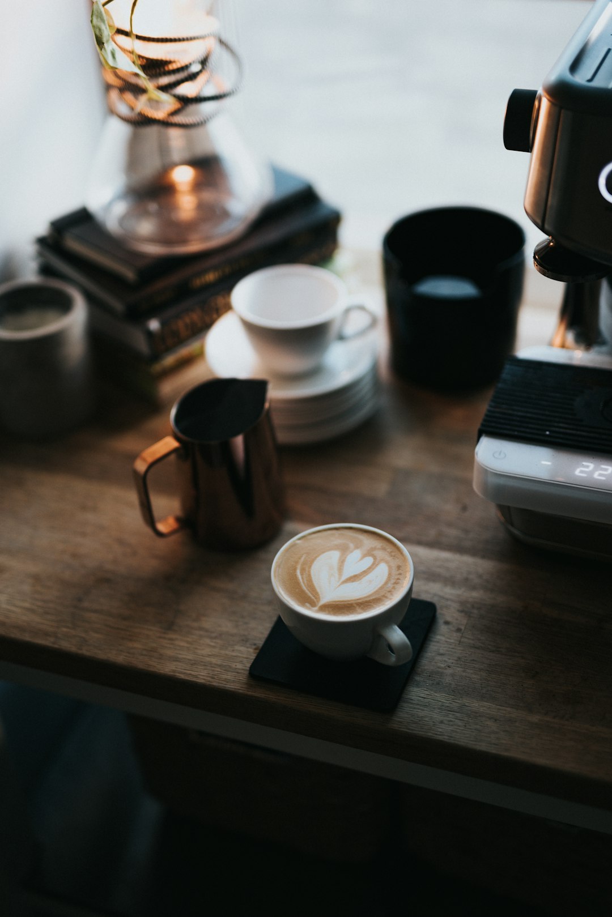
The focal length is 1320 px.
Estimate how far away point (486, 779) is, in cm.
87.1
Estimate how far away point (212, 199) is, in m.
1.160
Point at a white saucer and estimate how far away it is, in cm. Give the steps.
Pixel: (288, 388)
Edge pixels: (205, 353), (370, 368)
Size in pixels = √((370 − 205)² + (368 − 353)²) = 166 px
True size ≈ 13.9 cm
Depth = focal length × true size / size in pixels = 1320 × 13.9 / 166 = 110.5 cm
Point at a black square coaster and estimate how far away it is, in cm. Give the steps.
Pixel: (342, 674)
Edge pixels: (249, 672), (417, 656)
Size in pixels = √((417 − 249)² + (672 − 656)²) = 169 px
True size ≈ 11.6 cm
Depth = focal length × true size / size in pixels = 1320 × 11.6 / 169 = 90.6 cm
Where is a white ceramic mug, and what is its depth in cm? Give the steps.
Pixel: (296, 315)
Edge pixels: (233, 308), (374, 321)
Size in pixels = √((374 − 233)² + (321 − 308)²) = 142 px
True size ≈ 11.8 cm
Depth = focal length × true size / size in pixels = 1320 × 11.8 / 142 = 109.7 cm
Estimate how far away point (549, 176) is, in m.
0.804
